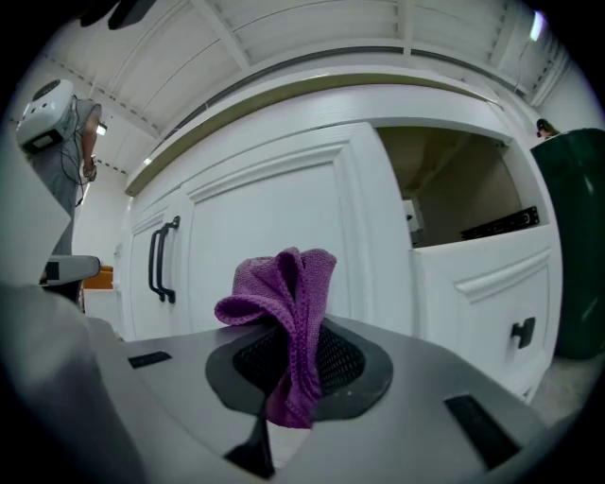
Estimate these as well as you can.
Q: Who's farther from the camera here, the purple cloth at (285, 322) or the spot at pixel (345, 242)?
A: the spot at pixel (345, 242)
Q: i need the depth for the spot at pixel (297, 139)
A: 13.9 cm
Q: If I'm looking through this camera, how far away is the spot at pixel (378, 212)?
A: 10.6 cm
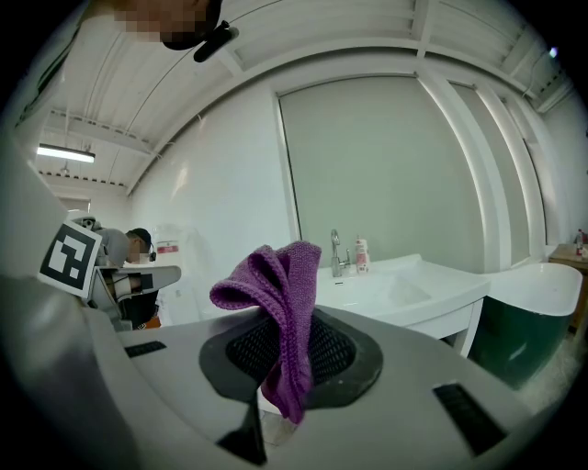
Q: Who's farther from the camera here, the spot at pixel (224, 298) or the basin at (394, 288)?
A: the basin at (394, 288)
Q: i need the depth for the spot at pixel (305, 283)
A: 8.1 cm
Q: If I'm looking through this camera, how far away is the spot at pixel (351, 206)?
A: 92.3 cm
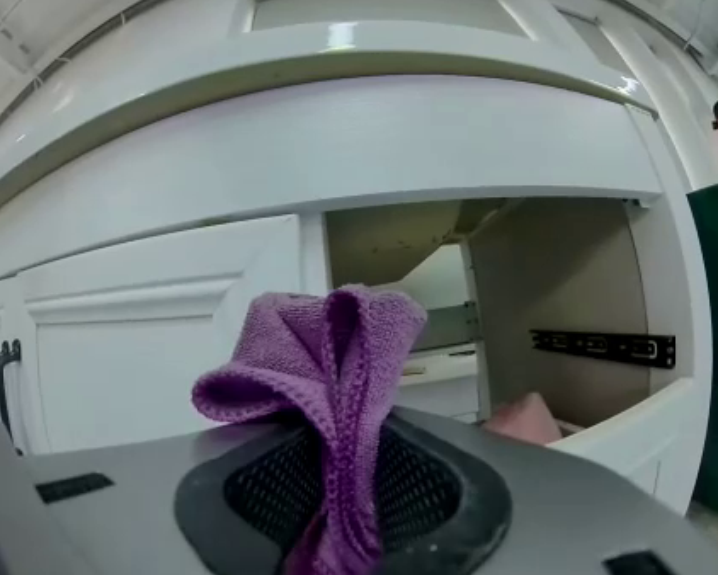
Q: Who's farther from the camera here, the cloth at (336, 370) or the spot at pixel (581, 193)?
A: the spot at pixel (581, 193)
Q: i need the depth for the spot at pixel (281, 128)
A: 13.3 cm
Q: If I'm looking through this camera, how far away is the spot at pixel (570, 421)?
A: 26.4 cm
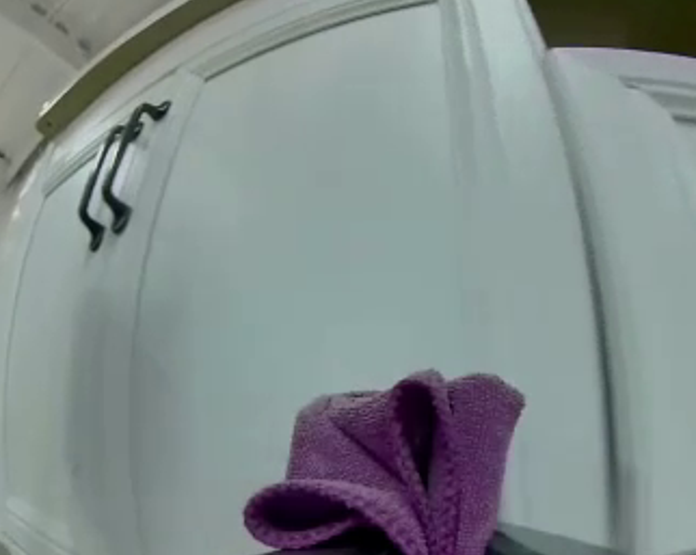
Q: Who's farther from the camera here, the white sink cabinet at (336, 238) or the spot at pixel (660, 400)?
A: the white sink cabinet at (336, 238)
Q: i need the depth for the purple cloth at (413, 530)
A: 6.5 cm
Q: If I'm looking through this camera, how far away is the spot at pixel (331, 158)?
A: 17.0 cm
